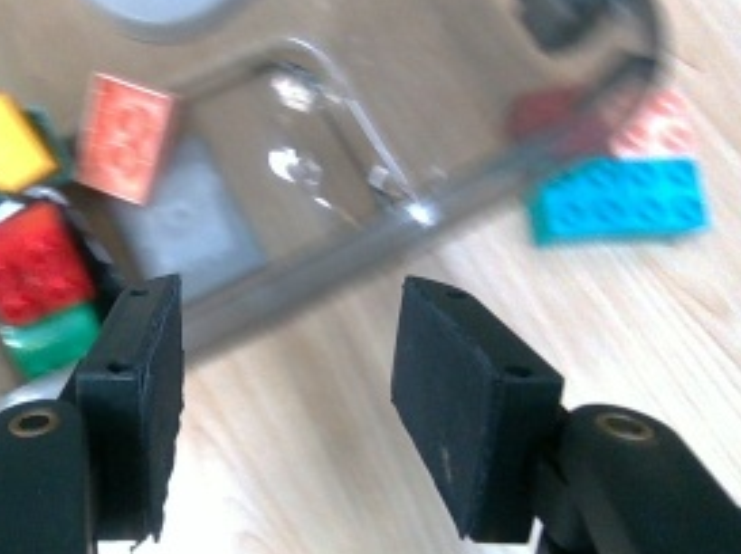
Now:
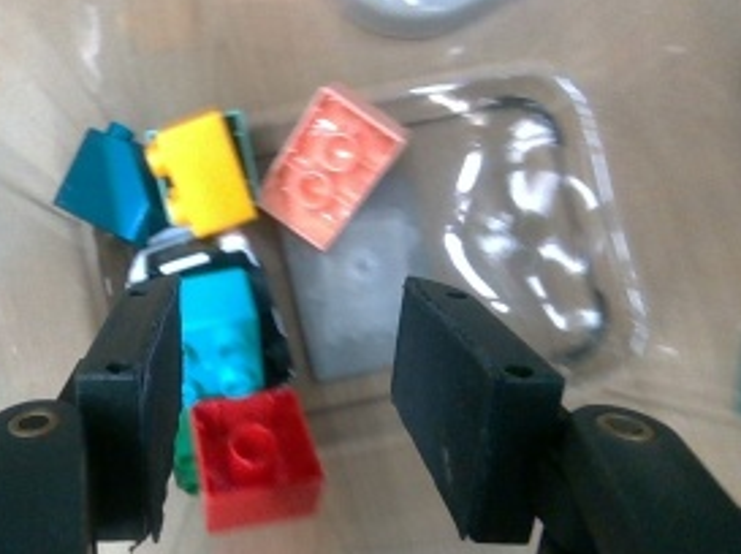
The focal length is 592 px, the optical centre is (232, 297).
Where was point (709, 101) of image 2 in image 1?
[422, 33]
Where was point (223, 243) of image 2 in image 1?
[32, 192]
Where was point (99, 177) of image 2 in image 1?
out of view
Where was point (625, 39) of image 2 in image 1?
[347, 4]
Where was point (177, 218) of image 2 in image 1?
out of view
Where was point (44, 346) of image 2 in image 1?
out of view
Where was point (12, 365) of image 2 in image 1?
out of view
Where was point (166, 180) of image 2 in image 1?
out of view
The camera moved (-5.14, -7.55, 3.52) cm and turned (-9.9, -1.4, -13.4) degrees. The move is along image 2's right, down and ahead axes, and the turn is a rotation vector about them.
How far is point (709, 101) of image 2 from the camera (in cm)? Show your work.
In image 1: (422, 33)
Lens distortion: small
With the camera's turn undone = (422, 33) rotated by (9.9, 1.4, 13.4) degrees = (531, -43)
Parallax in x = 531 − 709 = -178 px
Pixels from centre = 531 − 232 = 299 px
Depth = (focal length × move right − pixels from centre × move ahead) ÷ parallax = (592 × (-5.14) − 299 × 3.52) ÷ (-178) = (-3042.88 − 1052.48) ÷ (-178) = -4095.36 ÷ (-178) = 23.0 cm
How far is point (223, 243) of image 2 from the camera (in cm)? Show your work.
In image 1: (32, 192)
Lens distortion: small
With the camera's turn undone = (32, 192) rotated by (9.9, 1.4, 13.4) degrees = (81, 39)
Parallax in y = 39 − 243 = -204 px
Pixels from centre = 39 − 297 = -258 px
Depth = (focal length × move down − pixels from centre × move ahead) ÷ parallax = (592 × (-7.55) − (-258) × 3.52) ÷ (-204) = (-4469.6 − (-908.16)) ÷ (-204) = -3561.44 ÷ (-204) = 17.5 cm
